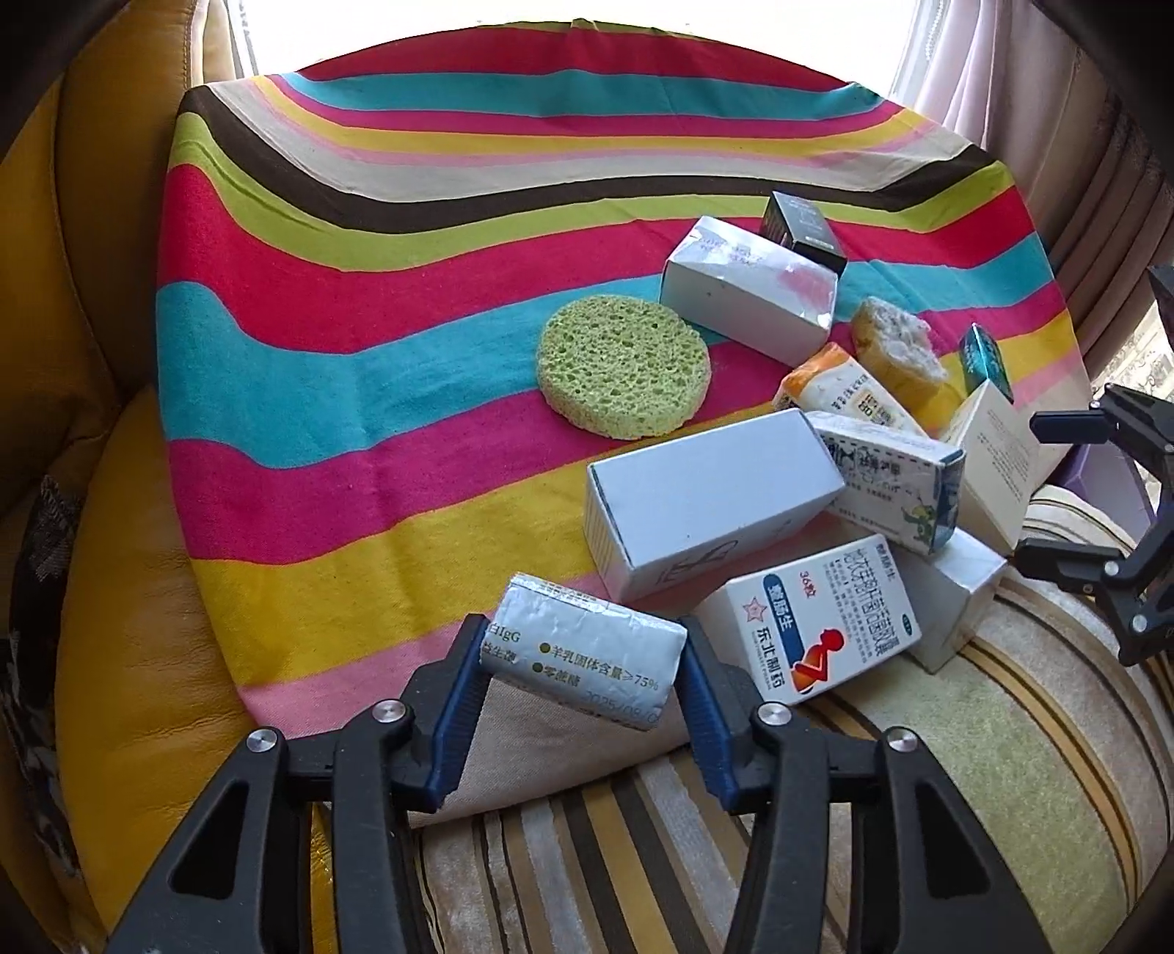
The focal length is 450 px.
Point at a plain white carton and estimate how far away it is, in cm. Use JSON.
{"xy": [727, 279], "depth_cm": 19.0}
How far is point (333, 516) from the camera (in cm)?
16.3
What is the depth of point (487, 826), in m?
0.130
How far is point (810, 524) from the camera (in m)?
0.159
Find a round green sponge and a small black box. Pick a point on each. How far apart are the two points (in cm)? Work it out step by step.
Round green sponge: at (621, 365), depth ≈ 18.5 cm
Small black box: at (792, 223), depth ≈ 21.9 cm
Offset in the image plane ≈ 16.5 cm
Depth offset = 21.9 - 18.5 = 3.4 cm
Total distance = √(offset in the image plane² + depth offset²) = √(16.5² + 3.4²) = 16.8 cm
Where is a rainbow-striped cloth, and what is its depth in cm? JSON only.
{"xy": [381, 223], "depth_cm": 24.4}
